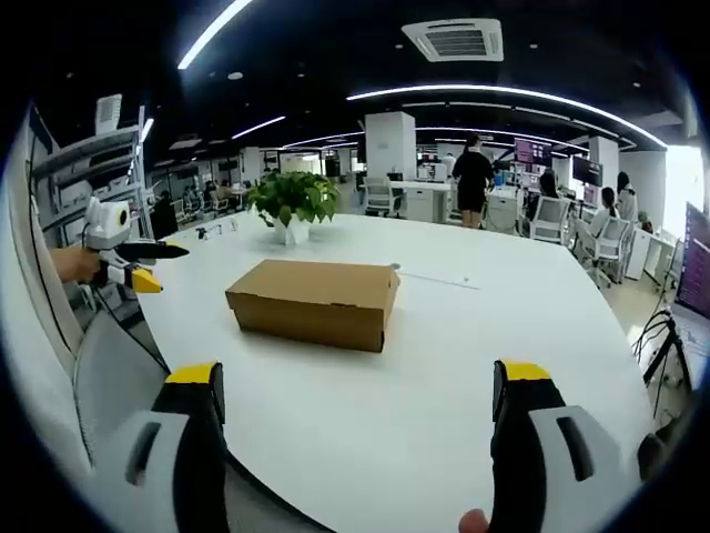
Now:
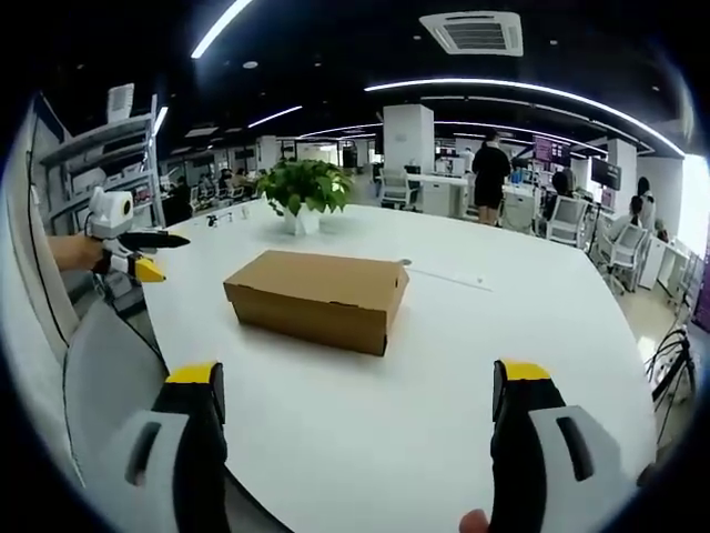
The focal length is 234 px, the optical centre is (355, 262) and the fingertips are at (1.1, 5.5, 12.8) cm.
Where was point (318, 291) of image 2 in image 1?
[317, 294]
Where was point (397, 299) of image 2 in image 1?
[391, 300]
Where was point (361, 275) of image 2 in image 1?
[356, 279]
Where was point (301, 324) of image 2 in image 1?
[301, 327]
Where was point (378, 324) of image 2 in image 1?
[376, 322]
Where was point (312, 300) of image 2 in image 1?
[312, 303]
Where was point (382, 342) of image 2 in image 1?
[379, 339]
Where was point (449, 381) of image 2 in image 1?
[445, 374]
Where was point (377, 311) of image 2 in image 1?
[374, 310]
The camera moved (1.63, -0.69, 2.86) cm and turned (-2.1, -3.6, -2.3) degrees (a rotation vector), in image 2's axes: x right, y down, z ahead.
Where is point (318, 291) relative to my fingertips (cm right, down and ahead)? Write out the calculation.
Match in image 1: (317, 294)
Lens distortion: too large to triangulate
Estimated depth ≈ 34.8 cm
Right of the camera = (x − centre x) × depth ÷ focal length = (318 − 355) × 34.8 ÷ 234 = -5.5 cm
Down from the camera = (y − centre y) × depth ÷ focal length = (291 − 262) × 34.8 ÷ 234 = 4.3 cm
From the fingertips = (right, down, depth) − fingertips = (-5.5, 4.3, 34.8) − (1.1, 5.5, 12.8) = (-6.6, -1.2, 22.0) cm
Would the fingertips close on that exact spot? no
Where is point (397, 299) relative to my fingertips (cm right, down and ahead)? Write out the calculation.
Match in image 1: (391, 300)
Lens distortion: small
Corrected for the turn = (391, 300) rotated by (2.1, 3.6, 2.3) degrees = (405, 293)
Parallax in x = 405 − 397 = 8 px, too small to triangulate
Estimated depth ≈ 36.4 cm
Right of the camera ≈ 6.7 cm
Down from the camera ≈ 5.8 cm
From the fingertips = (right, down, depth) − fingertips = (6.7, 5.8, 36.4) − (1.1, 5.5, 12.8) = (5.6, 0.3, 23.6) cm
Would the fingertips close on that exact spot? no
